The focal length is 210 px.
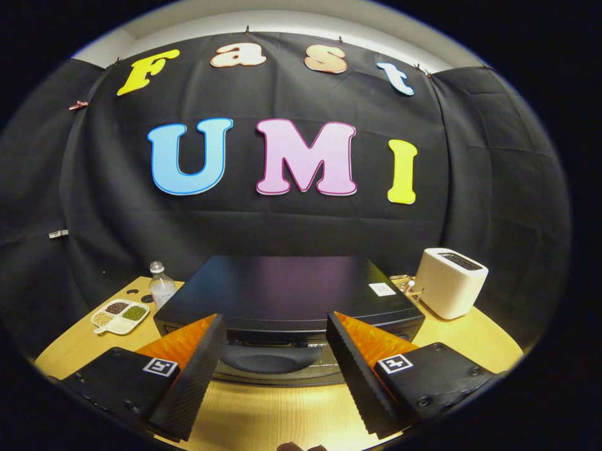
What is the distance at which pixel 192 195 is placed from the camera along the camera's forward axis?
62.9cm

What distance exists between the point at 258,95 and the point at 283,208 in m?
0.506

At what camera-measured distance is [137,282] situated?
51.5cm

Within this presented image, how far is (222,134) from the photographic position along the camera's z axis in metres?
0.613

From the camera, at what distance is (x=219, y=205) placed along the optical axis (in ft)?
2.152

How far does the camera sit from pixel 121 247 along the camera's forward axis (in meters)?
0.564

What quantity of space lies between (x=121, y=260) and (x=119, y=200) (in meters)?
0.276

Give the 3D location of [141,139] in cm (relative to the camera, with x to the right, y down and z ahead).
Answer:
(-58.1, -38.7, 53.3)

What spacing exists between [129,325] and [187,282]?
0.927 feet

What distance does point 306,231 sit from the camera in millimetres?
728

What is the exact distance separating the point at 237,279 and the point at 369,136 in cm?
75.4

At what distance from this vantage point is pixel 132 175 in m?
0.547

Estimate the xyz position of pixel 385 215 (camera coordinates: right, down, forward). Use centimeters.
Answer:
(34.1, -4.7, 77.9)

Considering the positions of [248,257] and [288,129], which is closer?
[248,257]

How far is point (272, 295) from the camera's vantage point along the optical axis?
245mm

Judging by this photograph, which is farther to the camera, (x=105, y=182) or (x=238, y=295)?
(x=105, y=182)

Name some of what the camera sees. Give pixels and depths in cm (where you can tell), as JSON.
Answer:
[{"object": "black toaster oven", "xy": [283, 294], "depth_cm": 25.2}, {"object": "wooden table", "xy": [268, 414]}, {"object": "water bottle", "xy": [161, 284]}]

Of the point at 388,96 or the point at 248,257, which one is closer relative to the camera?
the point at 248,257
